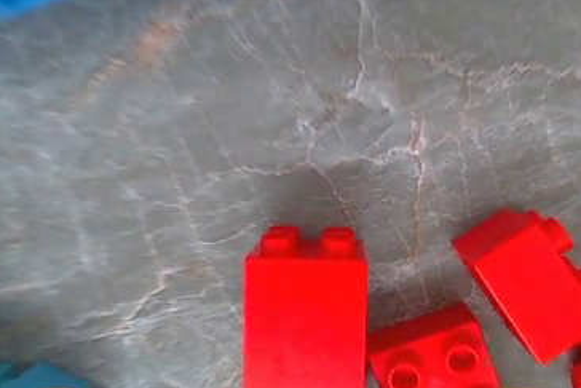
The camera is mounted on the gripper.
Find the true width of the small red lego near (511,253). A rough figure will do. Tell me briefly.
About 2 cm.
how long the small red lego near (511,253) is? A rough figure will do. Tell me briefly.
That's around 4 cm.
